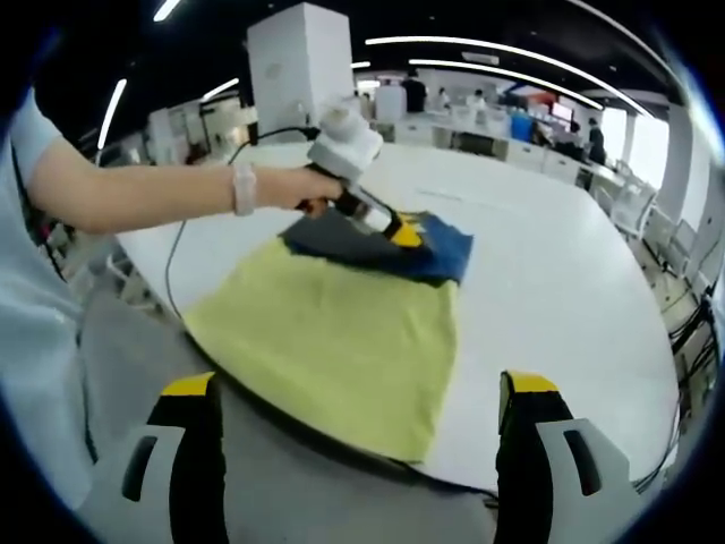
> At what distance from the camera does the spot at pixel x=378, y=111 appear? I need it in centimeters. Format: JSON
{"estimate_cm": 217.2}
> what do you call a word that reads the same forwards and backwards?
it's called a palindrome.
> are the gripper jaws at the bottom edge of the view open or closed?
the gripper is open, with its jaws wide apart.
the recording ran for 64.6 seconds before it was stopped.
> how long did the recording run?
64.6 seconds
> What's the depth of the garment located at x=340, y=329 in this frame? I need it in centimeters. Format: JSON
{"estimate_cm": 28.5}
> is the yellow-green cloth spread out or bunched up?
it's spread out mostly flat.
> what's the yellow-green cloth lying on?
the white table
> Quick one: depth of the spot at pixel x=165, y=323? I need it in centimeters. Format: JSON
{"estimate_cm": 29.5}
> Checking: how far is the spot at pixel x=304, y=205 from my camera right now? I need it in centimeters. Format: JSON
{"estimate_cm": 27.8}
